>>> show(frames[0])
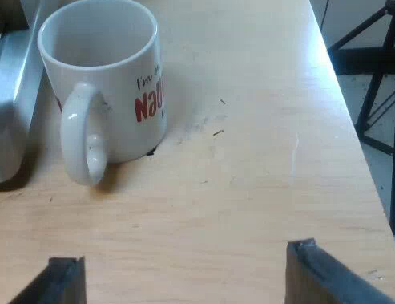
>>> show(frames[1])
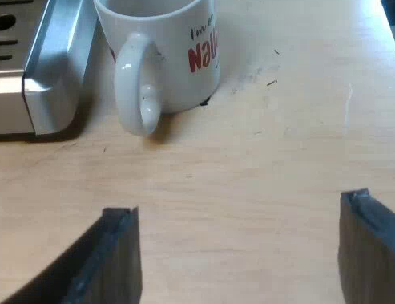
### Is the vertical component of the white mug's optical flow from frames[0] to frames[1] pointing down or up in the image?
Up

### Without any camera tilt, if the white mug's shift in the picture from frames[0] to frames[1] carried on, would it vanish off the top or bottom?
Top

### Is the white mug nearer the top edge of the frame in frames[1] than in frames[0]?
Yes

